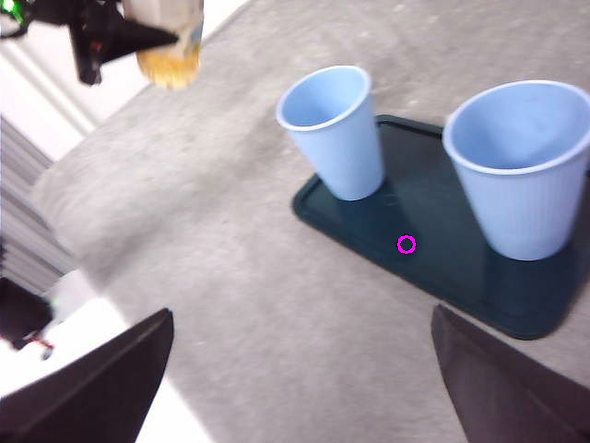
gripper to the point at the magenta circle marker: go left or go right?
right
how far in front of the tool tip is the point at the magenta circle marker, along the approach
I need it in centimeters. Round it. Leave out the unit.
22
